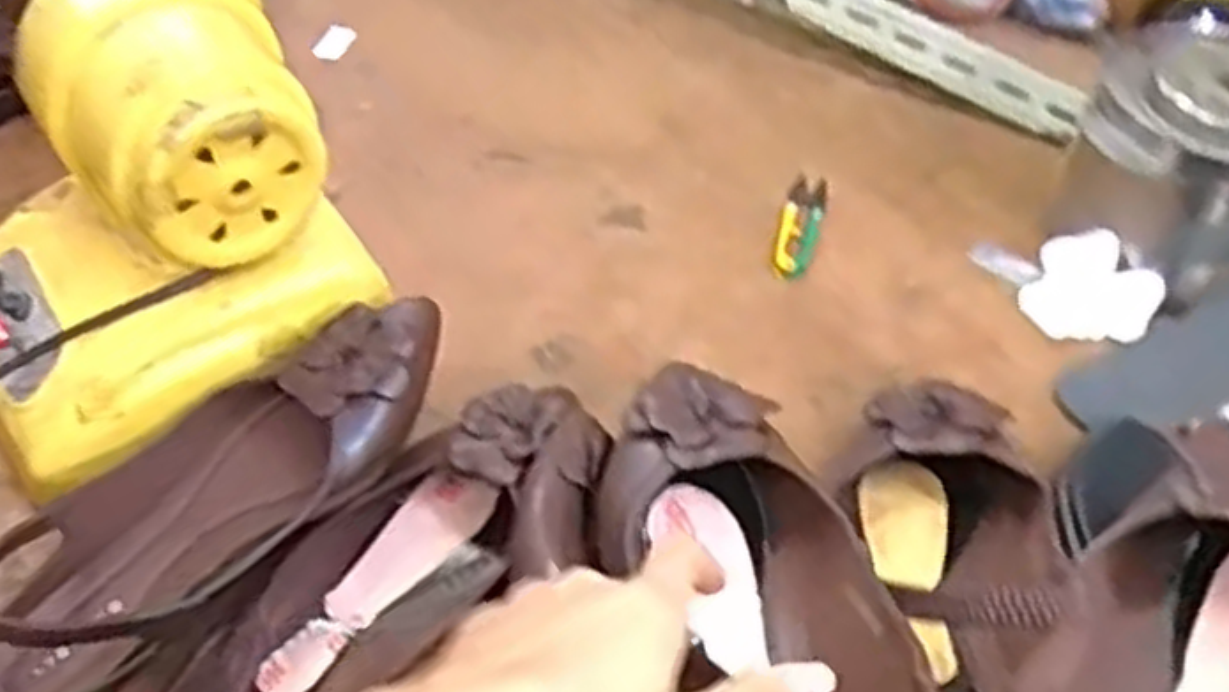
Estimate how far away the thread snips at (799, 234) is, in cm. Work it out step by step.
Opposite edges: (813, 178), (786, 281)
Actual size ~ 6.8 cm
Apparent size = sqrt((813 - 786)**2 + (281 - 178)**2) = 106 px
Focal length ~ 1180 px
Distance = focal length * actual size / apparent size = 1180 * 6.8 / 106 = 75.7 cm
